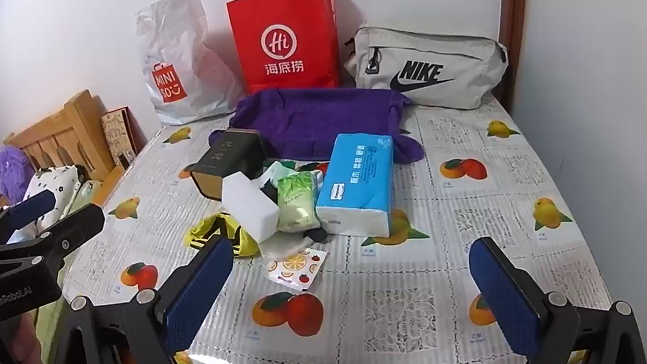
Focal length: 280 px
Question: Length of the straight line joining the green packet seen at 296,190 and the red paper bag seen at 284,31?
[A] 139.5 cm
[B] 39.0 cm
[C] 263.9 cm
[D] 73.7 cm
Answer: [B] 39.0 cm

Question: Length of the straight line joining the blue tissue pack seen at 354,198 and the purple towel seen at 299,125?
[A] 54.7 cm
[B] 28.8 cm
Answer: [B] 28.8 cm

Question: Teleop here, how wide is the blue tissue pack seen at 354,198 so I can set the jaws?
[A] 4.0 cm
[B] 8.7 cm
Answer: [B] 8.7 cm

